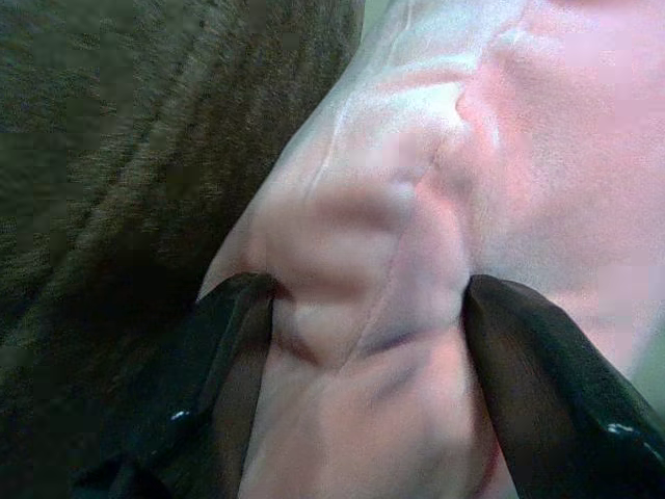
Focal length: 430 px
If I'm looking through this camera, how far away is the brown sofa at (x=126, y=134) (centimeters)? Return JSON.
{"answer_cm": 8.6}

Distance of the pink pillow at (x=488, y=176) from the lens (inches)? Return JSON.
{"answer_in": 3.8}

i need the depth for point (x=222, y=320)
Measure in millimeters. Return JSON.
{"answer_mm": 77}

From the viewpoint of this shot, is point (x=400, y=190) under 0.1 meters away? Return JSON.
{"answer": true}

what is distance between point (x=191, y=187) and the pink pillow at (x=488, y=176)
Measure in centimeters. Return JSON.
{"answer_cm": 6.9}

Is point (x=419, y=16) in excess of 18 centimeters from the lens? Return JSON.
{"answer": false}

